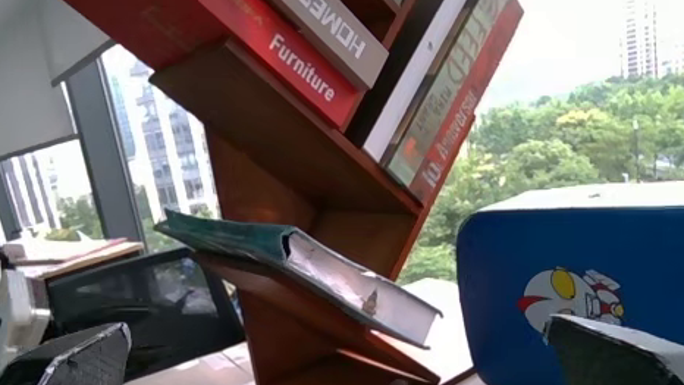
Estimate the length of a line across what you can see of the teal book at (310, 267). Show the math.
Physical size ≈ 19.2 cm
Opposite edges: (199, 217), (432, 322)
Apparent size = √((432 - 199)² + (322 - 217)²) = 256 px
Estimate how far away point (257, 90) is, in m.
0.414
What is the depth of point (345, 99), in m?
0.423
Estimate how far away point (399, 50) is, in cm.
45.9
